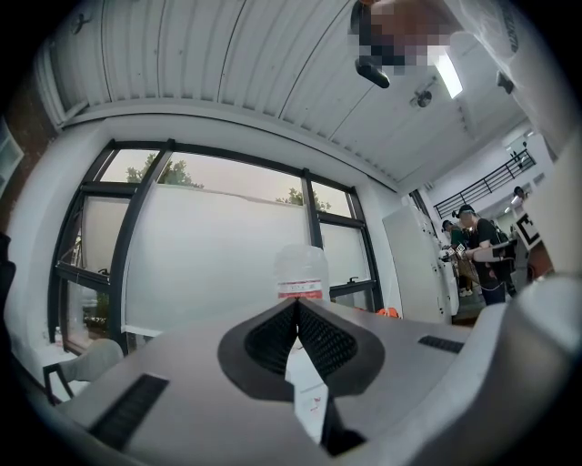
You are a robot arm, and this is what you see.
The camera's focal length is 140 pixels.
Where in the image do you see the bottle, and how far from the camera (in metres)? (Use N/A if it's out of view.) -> <302, 273>, 0.560 m
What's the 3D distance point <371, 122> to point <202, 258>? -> 2.369 m.
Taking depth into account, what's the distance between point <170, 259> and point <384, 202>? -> 2.664 m.
